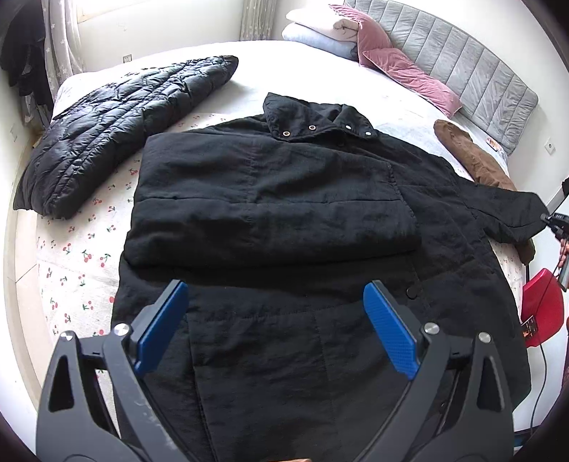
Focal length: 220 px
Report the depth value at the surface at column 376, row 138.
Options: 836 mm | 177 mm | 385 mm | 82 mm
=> 385 mm
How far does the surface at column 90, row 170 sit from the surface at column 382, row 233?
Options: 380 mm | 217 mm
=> 380 mm
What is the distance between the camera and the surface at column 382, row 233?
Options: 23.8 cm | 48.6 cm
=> 23.8 cm
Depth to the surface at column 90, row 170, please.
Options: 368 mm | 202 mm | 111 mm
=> 202 mm
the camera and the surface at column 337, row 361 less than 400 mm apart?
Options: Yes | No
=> Yes
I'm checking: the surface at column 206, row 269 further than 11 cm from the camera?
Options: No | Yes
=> Yes
